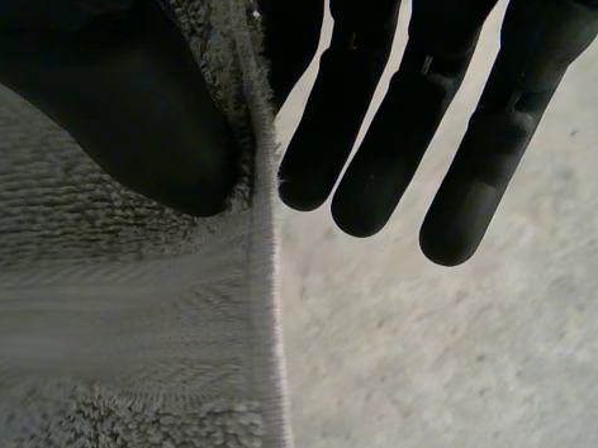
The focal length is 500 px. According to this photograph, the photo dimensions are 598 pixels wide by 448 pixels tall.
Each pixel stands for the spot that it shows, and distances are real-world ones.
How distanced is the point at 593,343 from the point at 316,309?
1.632ft

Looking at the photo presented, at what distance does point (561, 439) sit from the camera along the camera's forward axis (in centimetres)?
77.5

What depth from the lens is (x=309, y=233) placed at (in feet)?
2.05

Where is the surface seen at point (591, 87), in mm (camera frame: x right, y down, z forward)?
(461, -214, 794)

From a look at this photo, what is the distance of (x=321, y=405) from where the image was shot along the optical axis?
629mm

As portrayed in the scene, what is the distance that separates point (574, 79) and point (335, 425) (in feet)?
2.09

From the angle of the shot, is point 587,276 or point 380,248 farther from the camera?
point 587,276

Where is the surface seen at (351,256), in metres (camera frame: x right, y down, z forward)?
(0.068, 0.042, 0.644)

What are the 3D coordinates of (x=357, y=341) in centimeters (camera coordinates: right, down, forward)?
(7.7, 15.4, 64.8)

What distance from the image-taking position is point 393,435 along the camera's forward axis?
0.67m

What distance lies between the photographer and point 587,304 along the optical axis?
31.18 inches

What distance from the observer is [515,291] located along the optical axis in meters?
0.74

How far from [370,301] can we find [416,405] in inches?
6.54

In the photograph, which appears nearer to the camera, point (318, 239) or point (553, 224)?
point (318, 239)

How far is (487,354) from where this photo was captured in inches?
28.45

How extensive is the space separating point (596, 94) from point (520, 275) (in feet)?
1.05

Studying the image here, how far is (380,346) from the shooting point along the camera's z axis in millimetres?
659

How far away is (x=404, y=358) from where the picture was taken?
26.48 inches

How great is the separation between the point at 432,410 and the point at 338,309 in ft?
0.70

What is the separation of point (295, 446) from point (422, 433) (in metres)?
0.19
